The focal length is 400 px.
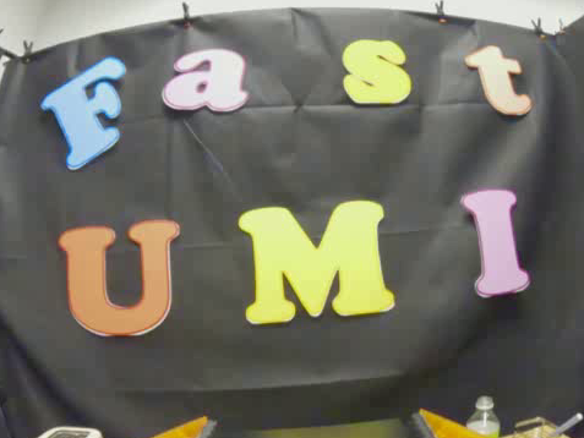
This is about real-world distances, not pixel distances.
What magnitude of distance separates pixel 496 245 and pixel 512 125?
1.536ft

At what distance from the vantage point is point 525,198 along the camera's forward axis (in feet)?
3.243

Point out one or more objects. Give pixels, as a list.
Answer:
- small clear bottle [484,416]

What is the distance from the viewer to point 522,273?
3.018ft

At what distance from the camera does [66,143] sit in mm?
1027

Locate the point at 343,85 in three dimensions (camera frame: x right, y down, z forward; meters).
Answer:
(0.144, -0.455, 1.112)

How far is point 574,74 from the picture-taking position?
3.768 feet

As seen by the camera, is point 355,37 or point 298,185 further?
point 355,37

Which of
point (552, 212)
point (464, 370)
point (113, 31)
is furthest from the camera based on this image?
point (113, 31)

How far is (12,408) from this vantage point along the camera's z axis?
0.773 metres

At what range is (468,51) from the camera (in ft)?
3.915

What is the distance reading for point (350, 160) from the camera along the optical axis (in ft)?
3.418

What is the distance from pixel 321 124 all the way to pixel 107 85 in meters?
0.674

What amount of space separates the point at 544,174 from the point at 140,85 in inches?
48.36

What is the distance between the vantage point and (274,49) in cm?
114.8

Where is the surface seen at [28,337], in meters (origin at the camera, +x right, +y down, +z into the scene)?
(-0.676, 0.311, 0.818)

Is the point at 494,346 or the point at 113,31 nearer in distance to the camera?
the point at 494,346

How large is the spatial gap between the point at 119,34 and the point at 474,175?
1249 mm
